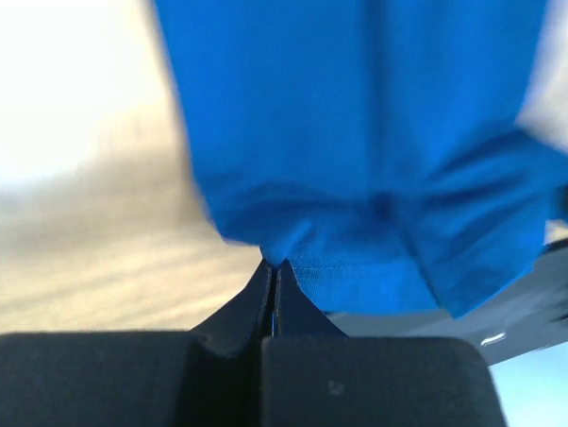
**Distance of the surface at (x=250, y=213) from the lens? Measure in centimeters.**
17.0 cm

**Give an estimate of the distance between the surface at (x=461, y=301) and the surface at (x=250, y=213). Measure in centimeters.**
11.2 cm

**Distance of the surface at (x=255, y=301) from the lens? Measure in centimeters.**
9.9 cm

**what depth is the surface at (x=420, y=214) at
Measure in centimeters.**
17.6 cm

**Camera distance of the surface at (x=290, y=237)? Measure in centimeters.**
15.4 cm

